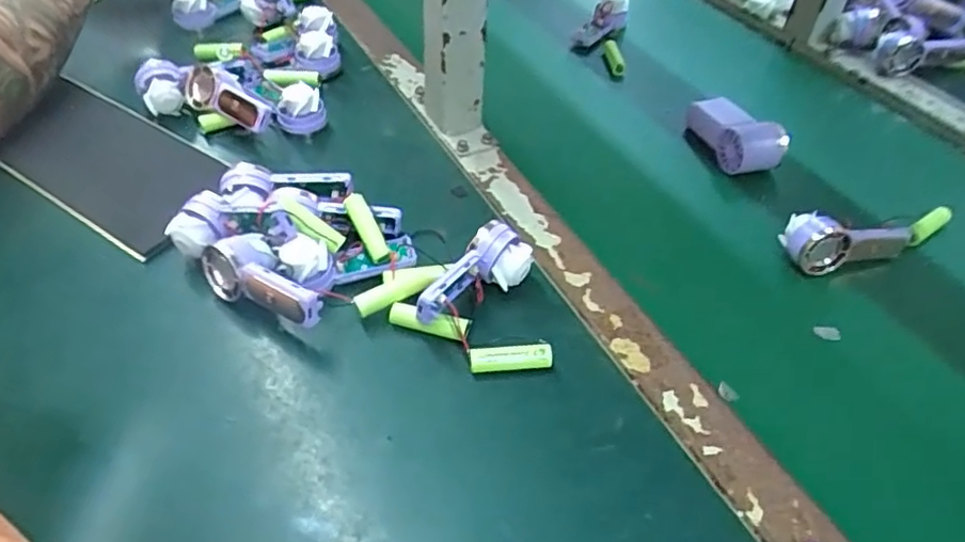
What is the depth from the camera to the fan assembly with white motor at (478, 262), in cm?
42.5
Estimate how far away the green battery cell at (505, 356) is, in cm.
40.3
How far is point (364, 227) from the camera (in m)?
0.443
